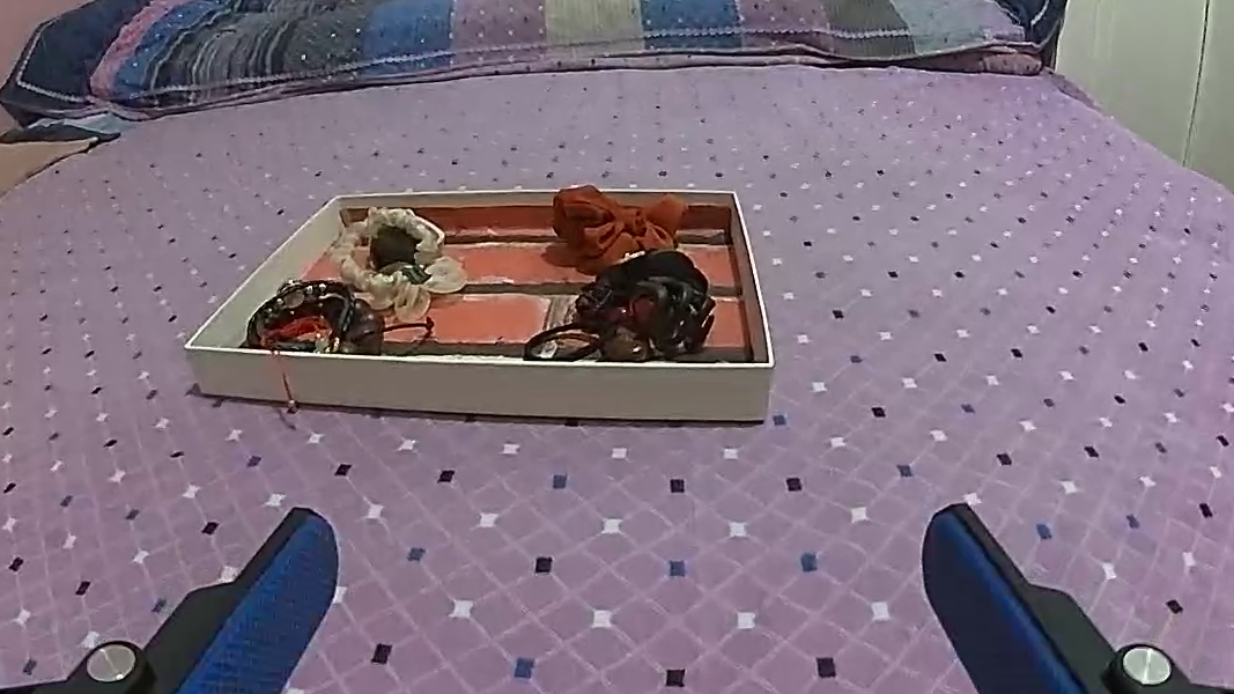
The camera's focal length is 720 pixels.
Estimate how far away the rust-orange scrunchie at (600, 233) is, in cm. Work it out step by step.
Real size ≈ 8.8 cm
Edge pixels: (553, 225), (674, 240)
Size in pixels = sqrt((674 - 553)^2 + (240 - 225)^2) = 122 px
Distance from the camera = focal length * real size / size in pixels = 720 * 8.8 / 122 = 51.9 cm
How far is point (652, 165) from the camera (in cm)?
69.4
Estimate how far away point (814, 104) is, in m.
0.91
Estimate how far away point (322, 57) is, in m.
1.15
